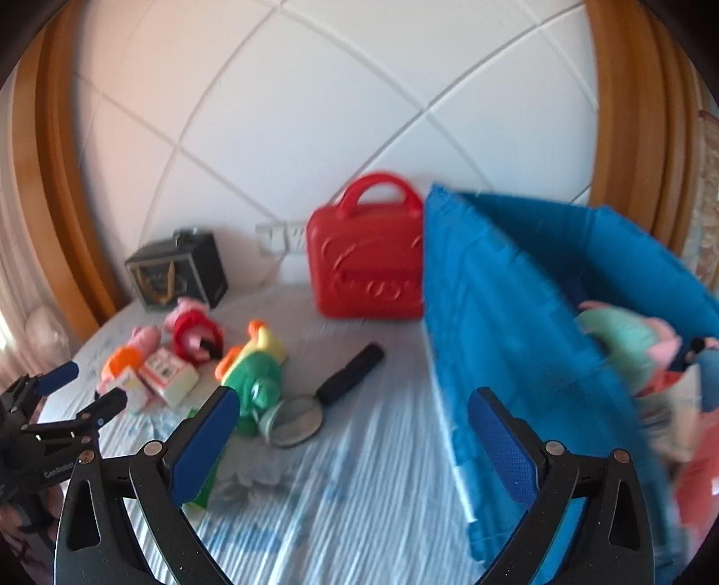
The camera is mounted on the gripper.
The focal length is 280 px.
which is deeper the surface at (459, 472) or the bin at (517, 324)
It would be the surface at (459, 472).
Depth reading at the surface at (456, 362) in m?
Approximately 0.273 meters.
Looking at this photo, is the surface at (207, 359) or the surface at (416, 410) farther from where the picture was taken?
I think the surface at (207, 359).
In this picture, how far from the camera is the surface at (541, 322) in m?
I'd estimate 0.136 meters.
Which is farther out, the surface at (504, 333) or the surface at (559, 330)?
The surface at (504, 333) is further.
distance from the bin at (517, 324) to the surface at (559, 330) in m?
I'd say 0.036 meters.
